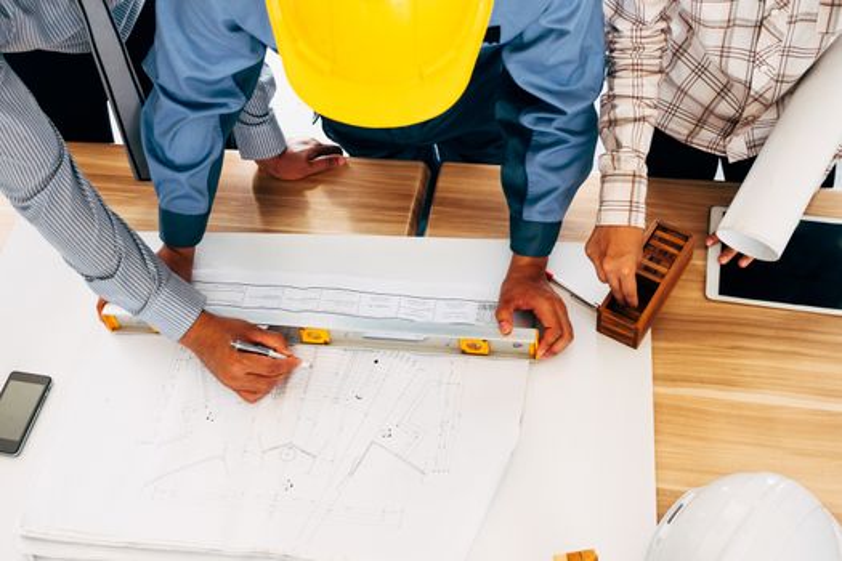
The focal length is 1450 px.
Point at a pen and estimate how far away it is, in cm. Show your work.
Pixel: (262, 351)
Edges: (231, 342), (311, 366)
Span in the image = sqrt((311 - 231)^2 + (366 - 342)^2) = 84 px
Physical span: about 11.4 cm
Depth = focal length * physical span / span in the image = 1450 * 11.4 / 84 = 196.8 cm
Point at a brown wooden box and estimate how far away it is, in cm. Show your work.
Pixel: (648, 284)
Edges: (615, 339), (680, 231)
Span in the image = sqrt((680 - 615)^2 + (339 - 231)^2) = 126 px
Physical span: about 17.4 cm
Depth = focal length * physical span / span in the image = 1450 * 17.4 / 126 = 200.2 cm
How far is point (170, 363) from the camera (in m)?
2.017
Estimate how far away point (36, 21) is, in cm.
206.7
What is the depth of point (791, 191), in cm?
185.5
